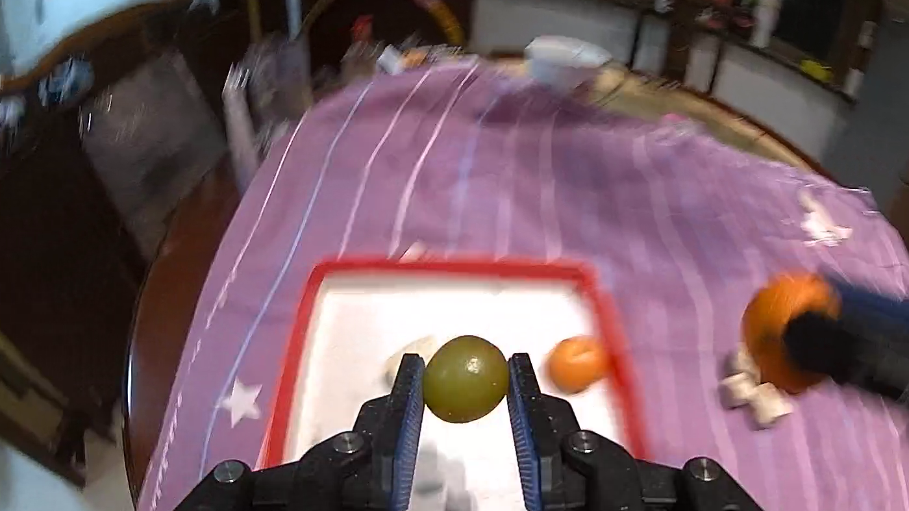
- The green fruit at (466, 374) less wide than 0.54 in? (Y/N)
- N
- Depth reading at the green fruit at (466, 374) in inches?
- The green fruit at (466, 374) sits about 4.1 in away.
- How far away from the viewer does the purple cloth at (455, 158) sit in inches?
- 14.9 in, roughly.
